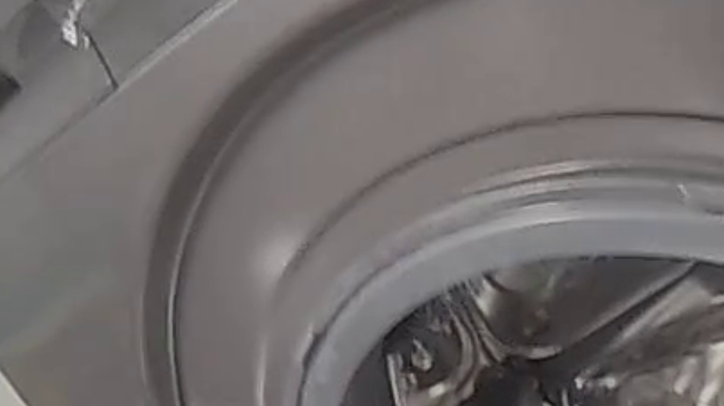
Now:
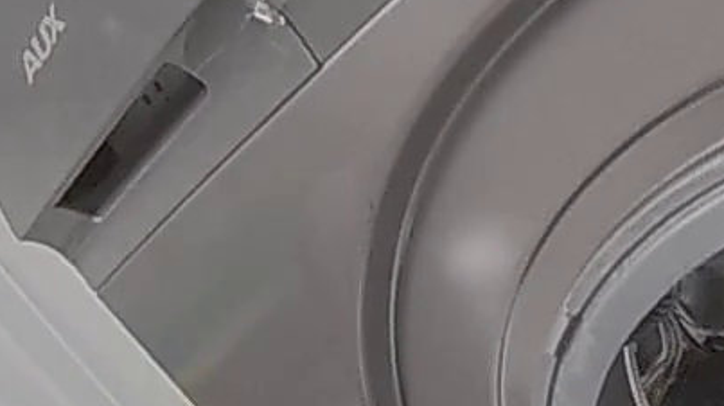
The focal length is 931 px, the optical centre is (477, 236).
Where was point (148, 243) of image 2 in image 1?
out of view
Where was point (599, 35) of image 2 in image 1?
[349, 93]
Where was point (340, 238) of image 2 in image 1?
[127, 237]
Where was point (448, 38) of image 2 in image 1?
[221, 79]
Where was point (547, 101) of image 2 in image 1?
[305, 143]
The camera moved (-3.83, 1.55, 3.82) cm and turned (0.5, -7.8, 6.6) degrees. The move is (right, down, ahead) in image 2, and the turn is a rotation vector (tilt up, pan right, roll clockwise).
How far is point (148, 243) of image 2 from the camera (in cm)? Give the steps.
Same point in image 1: out of view, so can't triangulate
Depth by eye ≈ 37.9 cm
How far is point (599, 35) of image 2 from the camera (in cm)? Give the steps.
Same point in image 1: (349, 93)
Lens distortion: small
Without the rotation = (349, 93) rotated by (-0.5, 7.8, -6.6) degrees = (461, 111)
Parallax in x = 461 - 599 = -138 px
Pixels from centre = 461 - 477 = -16 px
Depth = (focal length × move right - pixels from centre × move ahead) / parallax = (931 × (-3.83) - (-16) × 3.82) / (-138) = (-3565.73 - (-61.12)) / (-138) = -3504.61 / (-138) = 25.4 cm
